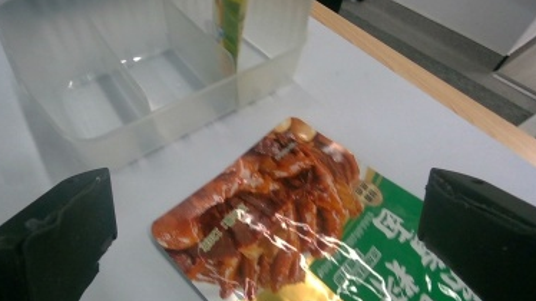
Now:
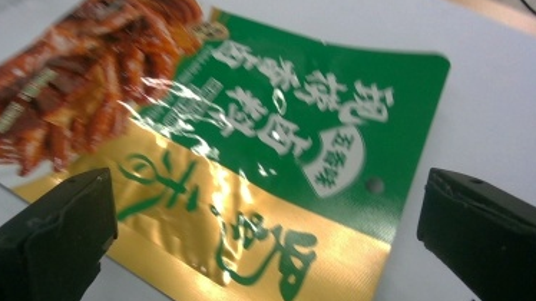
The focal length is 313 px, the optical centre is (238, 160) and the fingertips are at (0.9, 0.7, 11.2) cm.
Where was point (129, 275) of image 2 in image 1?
out of view
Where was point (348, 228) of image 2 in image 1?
out of view
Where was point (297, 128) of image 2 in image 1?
out of view
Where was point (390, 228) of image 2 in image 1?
out of view
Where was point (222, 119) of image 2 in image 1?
[383, 290]
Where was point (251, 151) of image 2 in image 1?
out of view
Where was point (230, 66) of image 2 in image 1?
[387, 236]
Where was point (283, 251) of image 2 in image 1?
out of view
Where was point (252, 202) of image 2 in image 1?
out of view
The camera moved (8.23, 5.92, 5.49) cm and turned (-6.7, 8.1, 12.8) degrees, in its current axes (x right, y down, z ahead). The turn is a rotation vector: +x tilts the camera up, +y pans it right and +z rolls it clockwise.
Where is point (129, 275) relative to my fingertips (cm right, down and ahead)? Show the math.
In image 1: out of view, so can't triangulate
Depth ≈ 13.1 cm
Right of the camera = (x - centre x) · depth / focal length = (129 - 238) · 13.1 / 313 = -4.6 cm
Down from the camera = (y - centre y) · depth / focal length = (275 - 160) · 13.1 / 313 = 4.8 cm
From the fingertips = (right, down, depth) - fingertips = (-4.6, 4.8, 13.1) - (0.9, 0.7, 11.2) = (-5.5, 4.1, 1.9) cm
Would closing now pinch that exact spot? no
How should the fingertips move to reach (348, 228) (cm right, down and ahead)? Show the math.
In image 1: out of view, so can't triangulate
Depth ≈ 12.9 cm
Right of the camera = (x - centre x) · depth / focal length = (348 - 238) · 12.9 / 313 = 4.5 cm
Down from the camera = (y - centre y) · depth / focal length = (228 - 160) · 12.9 / 313 = 2.8 cm
From the fingertips = (right, down, depth) - fingertips = (4.5, 2.8, 12.9) - (0.9, 0.7, 11.2) = (3.6, 2.1, 1.7) cm
Would closing now pinch that exact spot? no
